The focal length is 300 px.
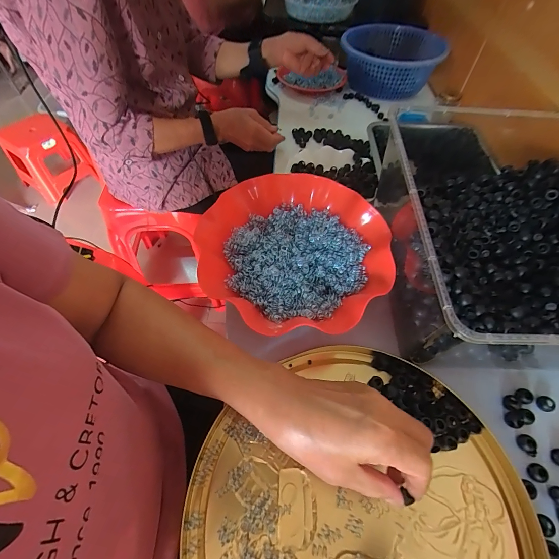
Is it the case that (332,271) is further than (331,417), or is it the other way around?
(332,271)

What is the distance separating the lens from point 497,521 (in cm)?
26.8

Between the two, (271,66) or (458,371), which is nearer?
(458,371)

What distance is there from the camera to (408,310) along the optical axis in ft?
1.06

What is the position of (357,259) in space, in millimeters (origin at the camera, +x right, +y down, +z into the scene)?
(96, -24, 369)

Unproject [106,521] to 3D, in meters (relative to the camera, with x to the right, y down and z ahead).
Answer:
(-0.122, 0.171, 0.212)

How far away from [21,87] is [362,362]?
283.7cm

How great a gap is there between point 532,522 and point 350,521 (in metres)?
0.16

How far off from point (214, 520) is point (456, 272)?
1.090 feet

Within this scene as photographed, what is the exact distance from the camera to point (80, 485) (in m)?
0.19

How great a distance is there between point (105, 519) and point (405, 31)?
1200 mm

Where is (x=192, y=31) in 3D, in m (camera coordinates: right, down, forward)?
(-0.209, -0.596, 0.724)

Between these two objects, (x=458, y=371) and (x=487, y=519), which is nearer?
(x=487, y=519)

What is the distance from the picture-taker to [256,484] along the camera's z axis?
278mm

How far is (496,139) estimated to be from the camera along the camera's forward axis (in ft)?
2.27

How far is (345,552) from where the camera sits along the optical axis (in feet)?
0.83

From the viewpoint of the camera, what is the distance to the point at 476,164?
61.9cm

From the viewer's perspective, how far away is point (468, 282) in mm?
326

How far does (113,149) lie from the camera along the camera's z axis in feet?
1.90

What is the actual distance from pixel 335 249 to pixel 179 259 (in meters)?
1.13

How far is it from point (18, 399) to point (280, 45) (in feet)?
2.78

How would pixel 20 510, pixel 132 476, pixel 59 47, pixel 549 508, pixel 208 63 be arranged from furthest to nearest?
pixel 208 63 → pixel 59 47 → pixel 549 508 → pixel 132 476 → pixel 20 510

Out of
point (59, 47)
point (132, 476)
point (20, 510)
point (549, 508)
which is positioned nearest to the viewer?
point (20, 510)
